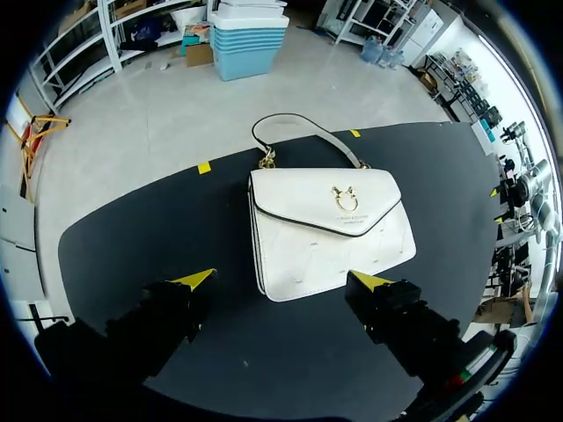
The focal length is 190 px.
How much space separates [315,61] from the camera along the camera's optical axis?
5.601ft

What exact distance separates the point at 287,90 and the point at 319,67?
80.8 centimetres

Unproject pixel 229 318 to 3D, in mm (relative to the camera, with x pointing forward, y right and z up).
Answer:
(190, -63, -131)

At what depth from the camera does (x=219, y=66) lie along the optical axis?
1.170 meters

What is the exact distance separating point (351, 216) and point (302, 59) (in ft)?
7.625

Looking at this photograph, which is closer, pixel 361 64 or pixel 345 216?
pixel 345 216

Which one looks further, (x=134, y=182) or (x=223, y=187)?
(x=134, y=182)

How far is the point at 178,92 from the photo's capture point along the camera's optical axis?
1.135m

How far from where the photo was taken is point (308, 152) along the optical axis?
0.281 m

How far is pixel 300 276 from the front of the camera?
0.523 ft

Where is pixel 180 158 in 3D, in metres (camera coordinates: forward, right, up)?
(0.985, -0.609, 0.308)

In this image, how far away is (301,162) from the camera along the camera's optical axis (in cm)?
27.3

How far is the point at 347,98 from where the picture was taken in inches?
60.01

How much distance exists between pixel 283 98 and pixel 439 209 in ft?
4.495

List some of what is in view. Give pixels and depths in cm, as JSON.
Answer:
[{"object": "bag", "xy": [330, 229], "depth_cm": 18.0}, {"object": "small gold clasp", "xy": [346, 200], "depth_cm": 19.5}, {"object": "strap", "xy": [298, 130], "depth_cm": 28.9}]

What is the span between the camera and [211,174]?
0.237m

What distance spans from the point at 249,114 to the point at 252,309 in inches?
50.14

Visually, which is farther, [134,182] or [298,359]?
[134,182]
